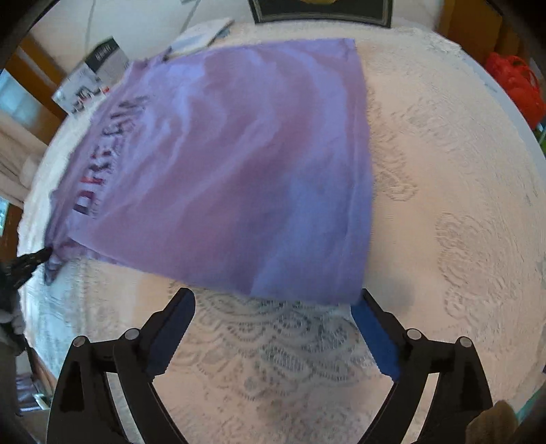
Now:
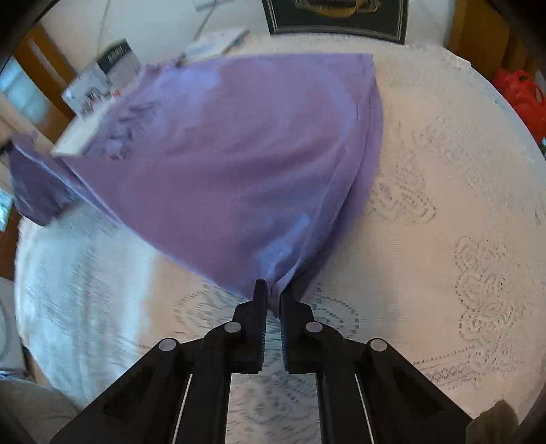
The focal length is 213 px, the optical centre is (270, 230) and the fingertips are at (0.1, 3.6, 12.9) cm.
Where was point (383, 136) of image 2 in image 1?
[366, 119]
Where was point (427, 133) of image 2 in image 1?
[408, 114]
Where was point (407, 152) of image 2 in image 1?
[387, 133]
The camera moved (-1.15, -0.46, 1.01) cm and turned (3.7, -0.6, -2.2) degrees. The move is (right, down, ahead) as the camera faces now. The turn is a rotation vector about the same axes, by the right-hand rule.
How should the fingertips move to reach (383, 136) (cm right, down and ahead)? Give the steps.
In image 1: (366, 119)
Lens distortion: too large to triangulate
Depth by eye ≈ 16.5 cm
Right of the camera ≈ 10.7 cm
Down from the camera ≈ -8.9 cm
Offset = (right, down, depth) − fingertips = (10.7, -8.9, 16.5) − (0.1, 3.6, 12.9) = (10.6, -12.5, 3.6) cm
Would the fingertips close on that exact spot? no
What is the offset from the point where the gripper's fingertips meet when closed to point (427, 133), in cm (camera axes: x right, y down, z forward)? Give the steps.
In image 1: (408, 114)
Lens distortion: too large to triangulate
Depth by eye ≈ 15.7 cm
Right of the camera ≈ 16.2 cm
Down from the camera ≈ -10.0 cm
Offset = (right, down, depth) − fingertips = (16.2, -10.0, 15.7) − (0.1, 3.6, 12.9) = (16.1, -13.6, 2.8) cm
Would the fingertips close on that exact spot? no
